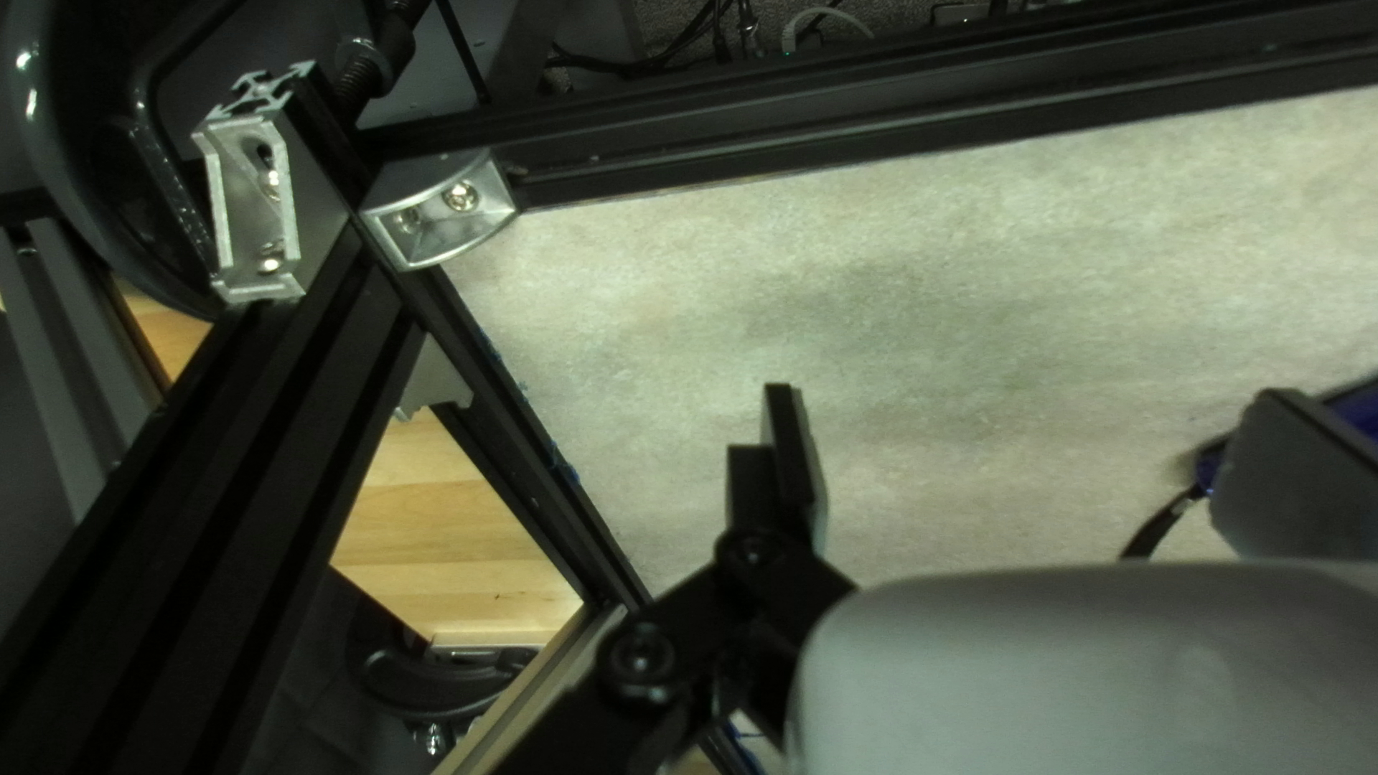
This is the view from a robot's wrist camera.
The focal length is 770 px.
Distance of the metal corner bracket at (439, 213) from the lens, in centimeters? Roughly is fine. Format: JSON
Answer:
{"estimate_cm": 20}
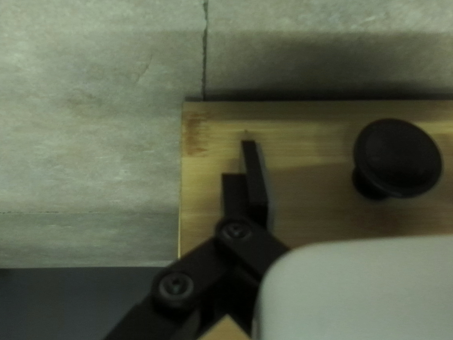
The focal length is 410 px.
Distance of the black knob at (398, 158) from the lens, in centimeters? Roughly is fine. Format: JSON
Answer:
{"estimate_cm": 15}
